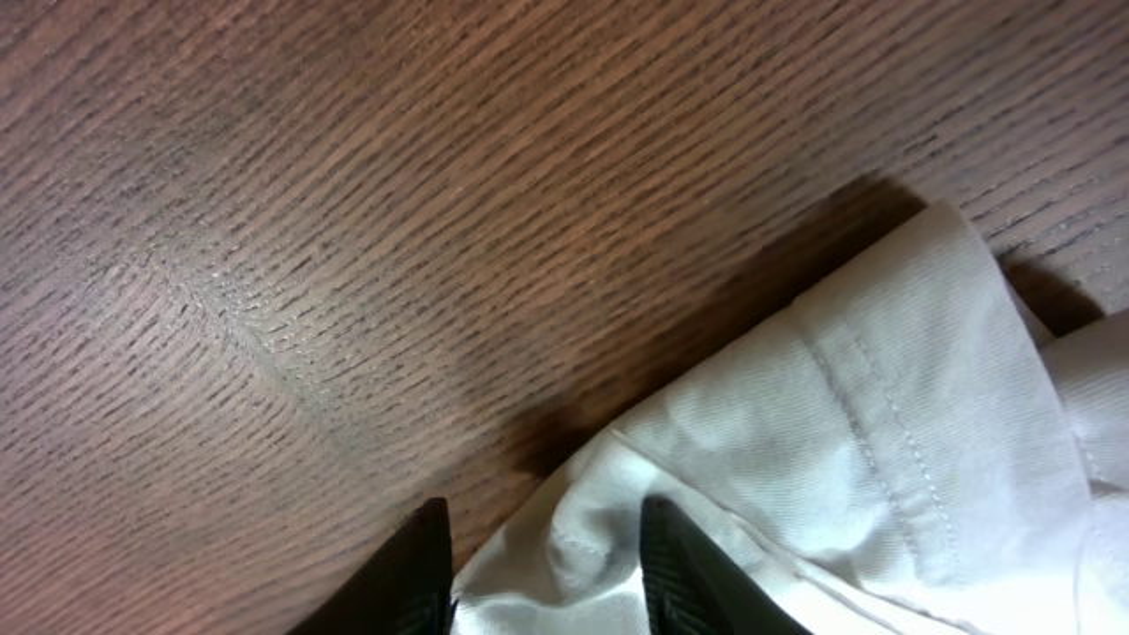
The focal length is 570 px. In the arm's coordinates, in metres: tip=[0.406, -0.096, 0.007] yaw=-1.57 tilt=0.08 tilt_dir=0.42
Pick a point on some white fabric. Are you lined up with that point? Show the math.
White fabric: pixel (865, 450)
Spot straight below the gripper: (558, 512)
Gap right in the picture ≈ 0.046 m
Gap up in the picture ≈ 0.017 m
Picture right, in the arm's axes = (cos(yaw), sin(yaw)) = (cos(-1.57), sin(-1.57)) = (0.001, -1.000)
Picture up, in the arm's axes = (-sin(yaw), cos(yaw)) = (1.000, 0.001)
Move = gap right · picture right + gap up · picture up = 0.046 · (0.001, -1.000) + 0.017 · (1.000, 0.001) = (0.017, -0.046) m
Goal = tip + move = (0.406, -0.096) + (0.017, -0.046) = (0.423, -0.142) m
Distance to move = √(0.017² + (-0.046)²) = 0.049 m
Lined up (within 0.02 m)? 0.049 ≥ 0.02, so no
